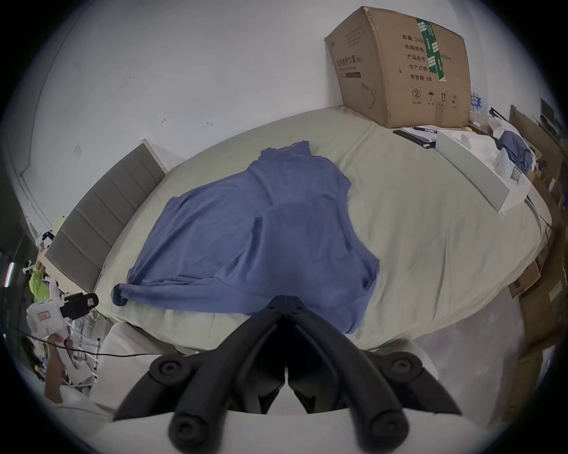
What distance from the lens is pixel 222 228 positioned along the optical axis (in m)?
0.36

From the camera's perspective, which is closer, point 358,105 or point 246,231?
point 246,231

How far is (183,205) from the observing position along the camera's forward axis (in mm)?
505

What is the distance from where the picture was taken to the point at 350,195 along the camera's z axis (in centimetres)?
31.6

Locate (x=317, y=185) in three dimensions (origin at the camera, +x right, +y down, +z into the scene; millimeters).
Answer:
(72, -90, 350)

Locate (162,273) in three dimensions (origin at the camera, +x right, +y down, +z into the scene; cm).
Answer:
(-29.0, 11.0, 32.6)

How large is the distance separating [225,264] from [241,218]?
0.12m

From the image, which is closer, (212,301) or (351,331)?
(351,331)

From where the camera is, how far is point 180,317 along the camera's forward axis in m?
0.24

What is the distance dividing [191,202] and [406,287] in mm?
589

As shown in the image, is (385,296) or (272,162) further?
(272,162)

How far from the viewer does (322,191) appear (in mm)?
334

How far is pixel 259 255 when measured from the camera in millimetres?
268

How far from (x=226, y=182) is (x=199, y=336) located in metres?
0.42

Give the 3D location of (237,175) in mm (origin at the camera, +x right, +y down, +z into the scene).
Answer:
(-147, -163, 503)

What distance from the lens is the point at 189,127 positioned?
99.6 centimetres

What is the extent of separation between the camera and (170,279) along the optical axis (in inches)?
11.78

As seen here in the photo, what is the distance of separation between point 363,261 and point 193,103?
1.35 m

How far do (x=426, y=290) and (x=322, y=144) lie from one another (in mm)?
500

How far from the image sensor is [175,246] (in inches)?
14.87

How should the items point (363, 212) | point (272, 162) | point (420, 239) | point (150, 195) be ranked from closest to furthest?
point (420, 239) → point (363, 212) → point (272, 162) → point (150, 195)

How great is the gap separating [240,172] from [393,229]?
48.8 cm

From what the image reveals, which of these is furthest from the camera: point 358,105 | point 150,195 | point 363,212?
point 150,195
